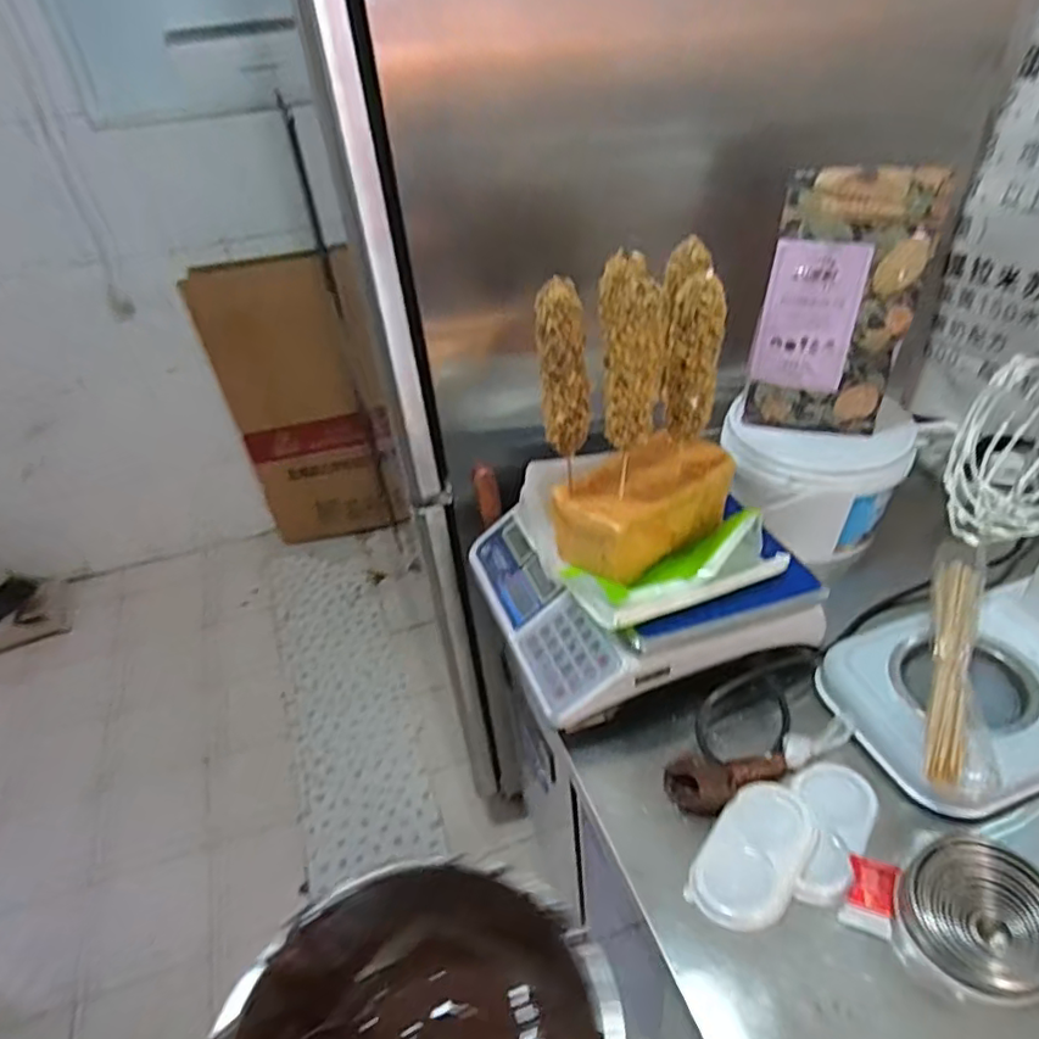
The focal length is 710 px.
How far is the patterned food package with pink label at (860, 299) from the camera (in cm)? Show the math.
Endpoints: (876, 167), (816, 432)
Physical size ≈ 31.4 cm
Size in the image = sqrt((876 - 816)^2 + (432 - 167)^2) = 272 px
Depth = focal length * physical size / size in the image = 710 * 31.4 / 272 = 82.0 cm
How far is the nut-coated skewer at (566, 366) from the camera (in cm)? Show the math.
Endpoints: (554, 276), (570, 481)
Physical size ≈ 19.6 cm
Size in the image = sqrt((570 - 554)^2 + (481 - 276)^2) = 206 px
Depth = focal length * physical size / size in the image = 710 * 19.6 / 206 = 67.6 cm
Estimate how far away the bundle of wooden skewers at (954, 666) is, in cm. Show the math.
Endpoints: (961, 542), (940, 792)
Physical size ≈ 25.8 cm
Size in the image = sqrt((961 - 940)^2 + (792 - 542)^2) = 251 px
Depth = focal length * physical size / size in the image = 710 * 25.8 / 251 = 73.0 cm
